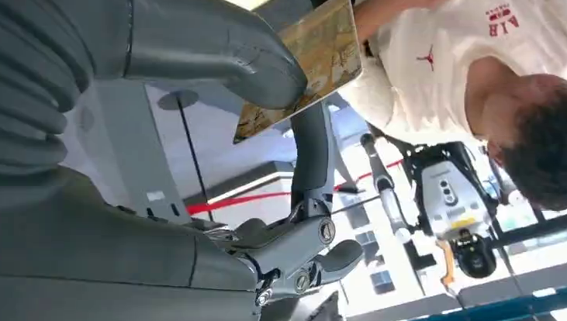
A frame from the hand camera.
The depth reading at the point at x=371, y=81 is eighty-three centimetres.
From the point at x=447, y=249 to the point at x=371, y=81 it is one hundred eleven centimetres.
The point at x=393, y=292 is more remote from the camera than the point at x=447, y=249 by three hundred thirty-seven centimetres.
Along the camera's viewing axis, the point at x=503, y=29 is seventy-two centimetres out.
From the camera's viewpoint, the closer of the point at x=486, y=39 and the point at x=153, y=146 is the point at x=486, y=39.
